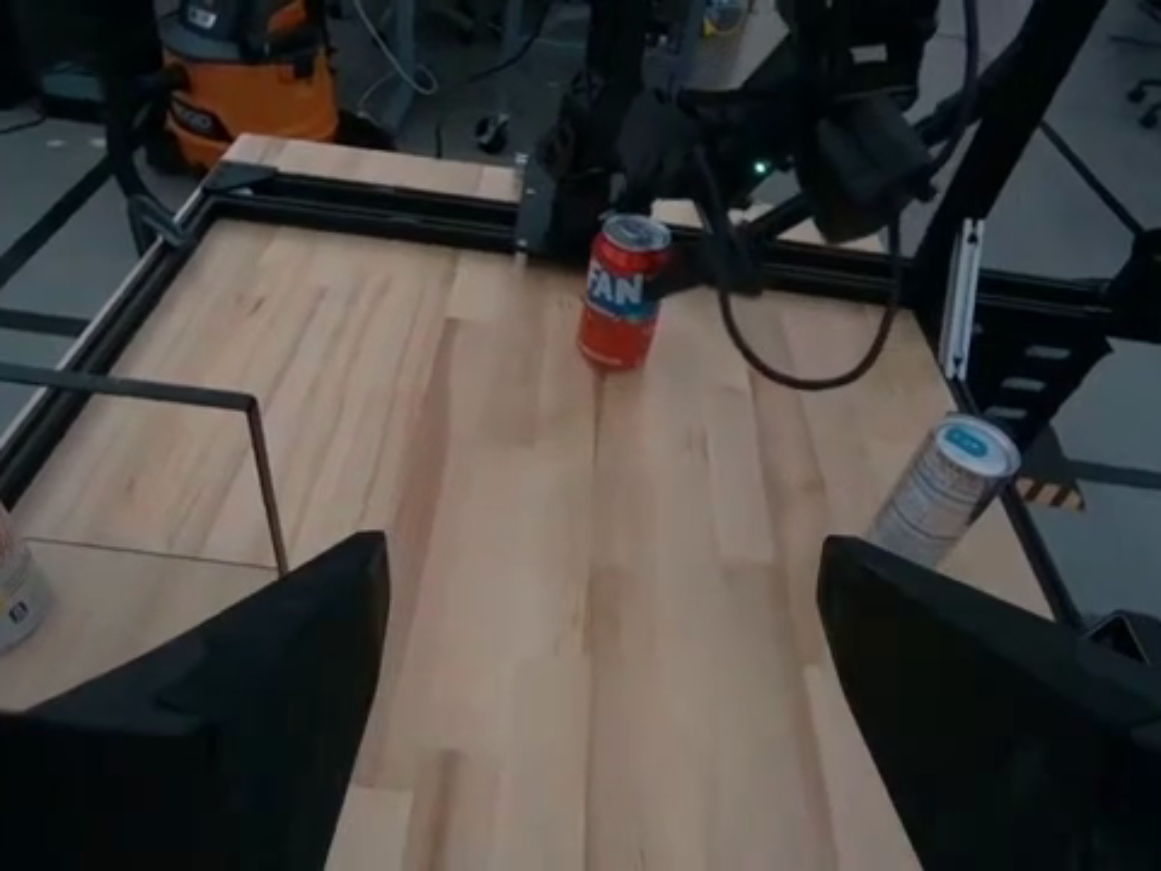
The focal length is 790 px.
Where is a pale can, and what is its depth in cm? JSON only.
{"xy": [966, 463], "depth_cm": 45.8}
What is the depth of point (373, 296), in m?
0.727
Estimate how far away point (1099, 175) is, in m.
3.372
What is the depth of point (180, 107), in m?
2.233
